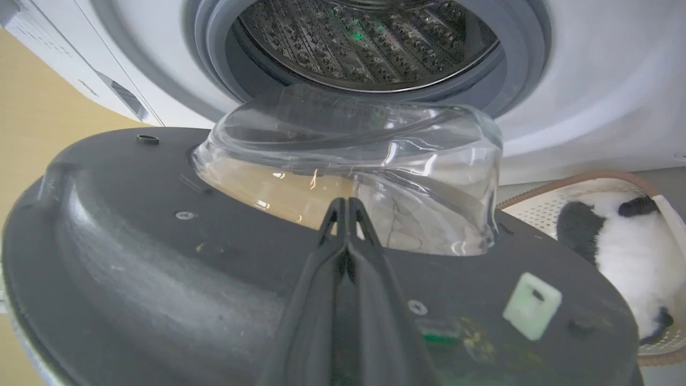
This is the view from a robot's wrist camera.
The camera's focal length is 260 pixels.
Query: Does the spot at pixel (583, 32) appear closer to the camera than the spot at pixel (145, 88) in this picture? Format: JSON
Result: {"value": true}
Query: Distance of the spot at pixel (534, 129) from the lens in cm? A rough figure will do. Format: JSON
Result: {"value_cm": 31}
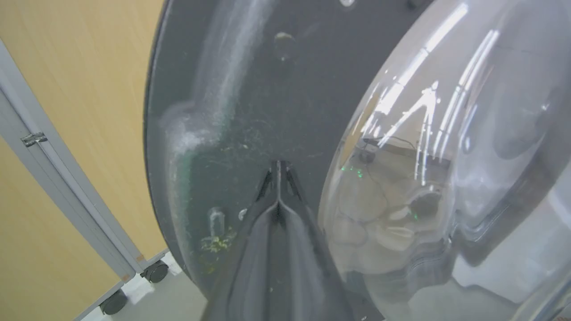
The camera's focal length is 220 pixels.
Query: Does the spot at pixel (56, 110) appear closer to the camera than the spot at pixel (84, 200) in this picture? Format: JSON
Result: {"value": true}
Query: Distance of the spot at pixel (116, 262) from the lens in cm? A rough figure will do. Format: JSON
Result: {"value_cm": 45}
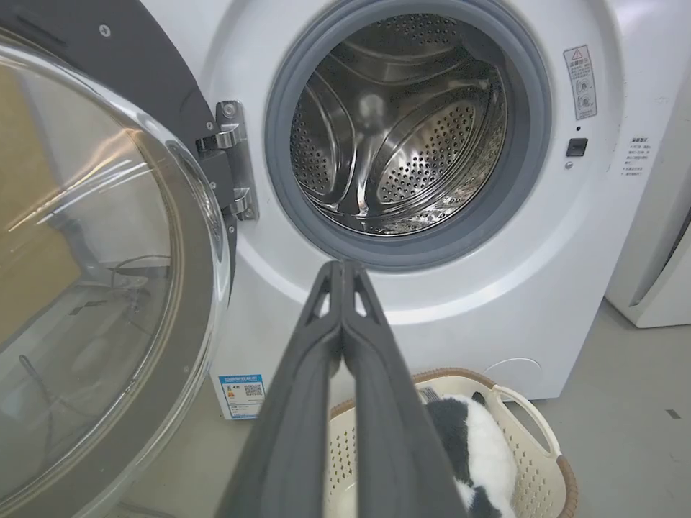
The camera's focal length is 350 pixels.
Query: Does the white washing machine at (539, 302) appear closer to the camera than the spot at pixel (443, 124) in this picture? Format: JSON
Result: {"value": true}
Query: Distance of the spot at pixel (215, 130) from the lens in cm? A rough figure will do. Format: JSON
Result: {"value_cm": 34}
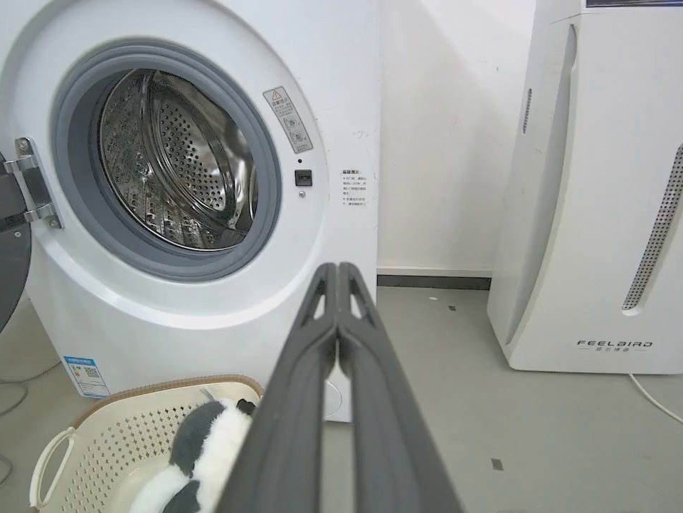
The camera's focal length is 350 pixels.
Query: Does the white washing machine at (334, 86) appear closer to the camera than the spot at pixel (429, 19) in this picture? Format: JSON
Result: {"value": true}
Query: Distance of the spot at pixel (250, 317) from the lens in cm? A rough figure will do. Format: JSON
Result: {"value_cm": 55}
